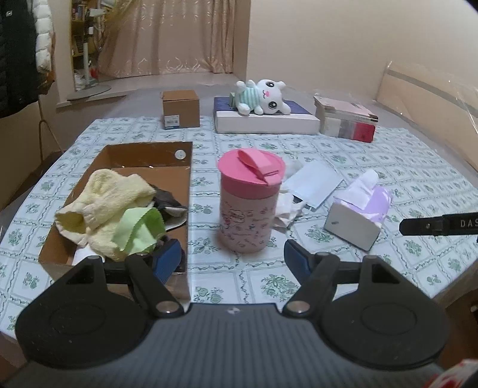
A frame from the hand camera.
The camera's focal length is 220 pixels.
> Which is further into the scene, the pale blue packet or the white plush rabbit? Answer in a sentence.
Depth comparison of the pale blue packet and the white plush rabbit: the farther is the white plush rabbit.
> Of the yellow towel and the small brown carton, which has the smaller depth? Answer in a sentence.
Comparing how far the yellow towel and the small brown carton are from the camera, the nearer is the yellow towel.
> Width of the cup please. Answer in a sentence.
The cup is roughly 7.9 cm across.
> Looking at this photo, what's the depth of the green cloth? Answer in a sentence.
The green cloth sits 26.6 cm from the camera.
